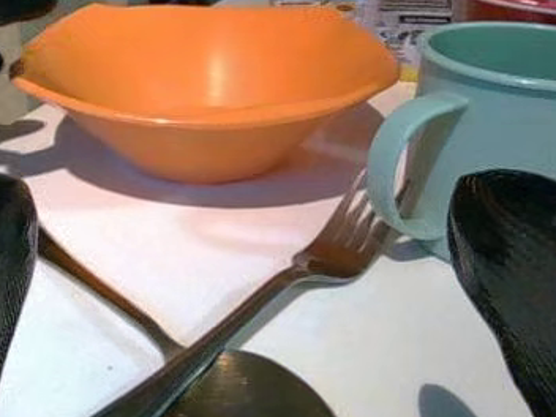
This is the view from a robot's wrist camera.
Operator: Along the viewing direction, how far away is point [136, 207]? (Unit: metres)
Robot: 0.286m
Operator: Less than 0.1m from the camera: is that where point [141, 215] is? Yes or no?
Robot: No
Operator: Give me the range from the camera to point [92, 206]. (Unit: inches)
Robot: 11.2in
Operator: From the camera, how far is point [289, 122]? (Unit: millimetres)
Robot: 247mm
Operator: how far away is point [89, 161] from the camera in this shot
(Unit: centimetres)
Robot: 32.2cm
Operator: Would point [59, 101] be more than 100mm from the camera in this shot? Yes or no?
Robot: Yes
